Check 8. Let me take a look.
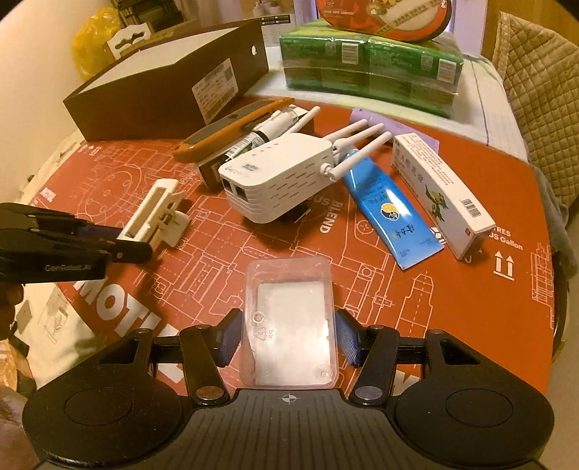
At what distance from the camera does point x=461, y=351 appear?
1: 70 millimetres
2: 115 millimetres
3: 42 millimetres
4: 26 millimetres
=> 1
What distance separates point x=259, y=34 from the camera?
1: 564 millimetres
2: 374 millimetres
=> 2
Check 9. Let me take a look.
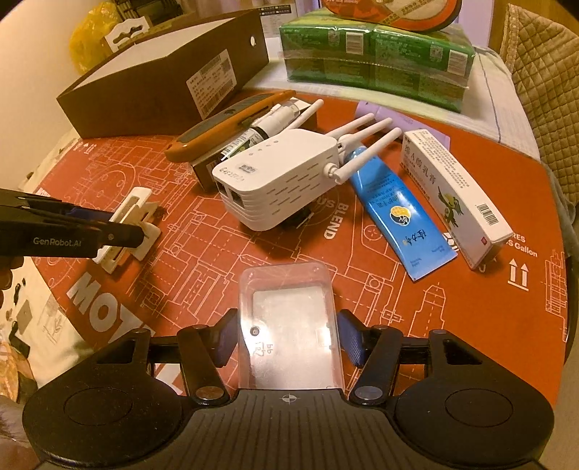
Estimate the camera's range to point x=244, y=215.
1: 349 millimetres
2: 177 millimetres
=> 2
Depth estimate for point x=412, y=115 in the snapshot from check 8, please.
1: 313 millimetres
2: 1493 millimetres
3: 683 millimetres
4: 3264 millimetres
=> 1
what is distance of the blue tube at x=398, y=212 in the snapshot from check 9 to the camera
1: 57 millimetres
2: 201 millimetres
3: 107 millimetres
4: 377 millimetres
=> 2
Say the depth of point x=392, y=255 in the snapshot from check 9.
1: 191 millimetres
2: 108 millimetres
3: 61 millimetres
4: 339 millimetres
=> 1
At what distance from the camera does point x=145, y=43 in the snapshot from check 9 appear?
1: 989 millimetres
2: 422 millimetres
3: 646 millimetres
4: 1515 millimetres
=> 2
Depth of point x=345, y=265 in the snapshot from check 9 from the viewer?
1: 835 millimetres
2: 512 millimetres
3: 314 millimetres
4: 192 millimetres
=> 4
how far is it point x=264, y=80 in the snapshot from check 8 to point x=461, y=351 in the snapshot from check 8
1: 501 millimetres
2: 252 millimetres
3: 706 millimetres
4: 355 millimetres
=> 1
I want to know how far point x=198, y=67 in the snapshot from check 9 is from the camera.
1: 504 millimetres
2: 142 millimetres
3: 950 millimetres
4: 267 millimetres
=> 4
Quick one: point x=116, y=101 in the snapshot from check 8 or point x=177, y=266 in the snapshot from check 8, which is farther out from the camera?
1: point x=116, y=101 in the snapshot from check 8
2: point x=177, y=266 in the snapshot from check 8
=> 1
